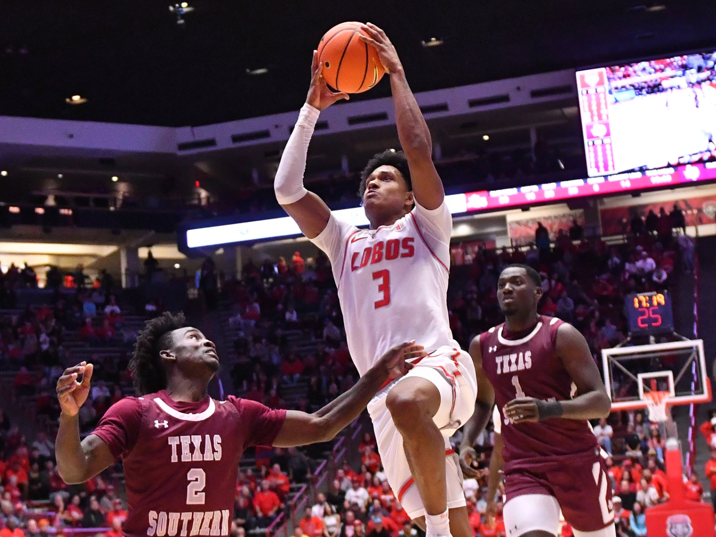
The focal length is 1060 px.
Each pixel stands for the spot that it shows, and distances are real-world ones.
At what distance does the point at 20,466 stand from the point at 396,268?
14933 mm

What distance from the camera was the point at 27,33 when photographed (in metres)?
22.5

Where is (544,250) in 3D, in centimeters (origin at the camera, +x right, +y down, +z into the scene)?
(451, -44, 2555)

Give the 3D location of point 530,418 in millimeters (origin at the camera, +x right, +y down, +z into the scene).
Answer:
(875, 763, 5374)

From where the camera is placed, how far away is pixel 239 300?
27555 mm

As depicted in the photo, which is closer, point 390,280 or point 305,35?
point 390,280

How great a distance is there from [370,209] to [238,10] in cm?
1718

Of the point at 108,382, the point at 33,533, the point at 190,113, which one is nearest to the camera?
the point at 33,533

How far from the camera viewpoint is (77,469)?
4225mm

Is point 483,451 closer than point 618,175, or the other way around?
point 483,451

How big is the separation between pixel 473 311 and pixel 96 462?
19.0 m

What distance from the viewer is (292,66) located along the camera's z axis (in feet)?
82.6

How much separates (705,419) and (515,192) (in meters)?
8.80

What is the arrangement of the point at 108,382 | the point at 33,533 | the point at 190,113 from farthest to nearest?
the point at 190,113 → the point at 108,382 → the point at 33,533

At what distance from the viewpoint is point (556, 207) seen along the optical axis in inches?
1180

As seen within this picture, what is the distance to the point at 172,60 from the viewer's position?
24389 mm

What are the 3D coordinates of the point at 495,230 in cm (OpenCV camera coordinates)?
(406, -112, 3136)

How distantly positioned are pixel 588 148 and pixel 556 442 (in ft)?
61.8

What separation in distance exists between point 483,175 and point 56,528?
15.6 meters

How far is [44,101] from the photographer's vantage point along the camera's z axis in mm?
27164

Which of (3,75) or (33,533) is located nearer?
(33,533)

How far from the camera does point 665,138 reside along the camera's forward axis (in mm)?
23566

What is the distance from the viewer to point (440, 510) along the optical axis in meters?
4.82
